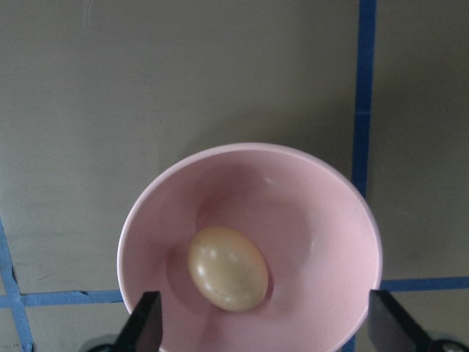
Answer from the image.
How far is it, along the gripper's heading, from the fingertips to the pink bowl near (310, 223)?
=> 4.9 cm.
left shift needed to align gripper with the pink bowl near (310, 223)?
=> No.
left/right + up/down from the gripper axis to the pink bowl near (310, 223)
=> Right 3.3 cm, up 2.4 cm.
